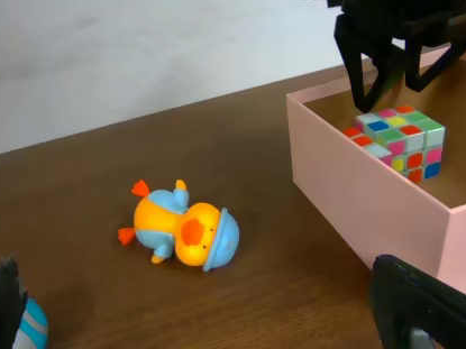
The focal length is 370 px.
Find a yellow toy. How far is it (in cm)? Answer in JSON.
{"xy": [194, 230], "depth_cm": 29.1}
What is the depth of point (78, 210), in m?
0.426
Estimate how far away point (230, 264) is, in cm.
31.3
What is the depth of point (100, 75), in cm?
58.0
